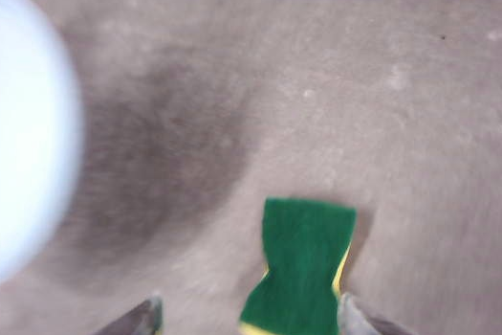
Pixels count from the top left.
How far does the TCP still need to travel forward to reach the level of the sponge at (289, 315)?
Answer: 12.6 cm
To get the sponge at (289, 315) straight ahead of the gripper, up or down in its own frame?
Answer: Down
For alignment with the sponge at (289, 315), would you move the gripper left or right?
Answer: Right
